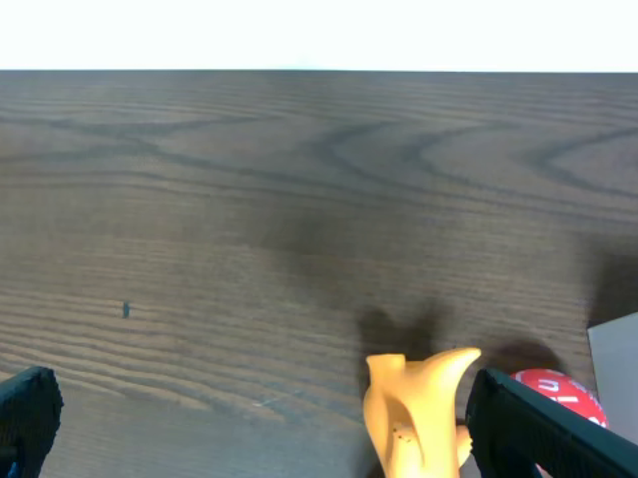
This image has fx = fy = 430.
(1) Spin the picture a full turn in its own plane. Which side of the yellow toy is the red ball on then, left or right?
Solution: Right.
(2) From the viewpoint of someone facing the lens, which side is the yellow toy on when compared to the red ball, right or left?
Solution: Right.
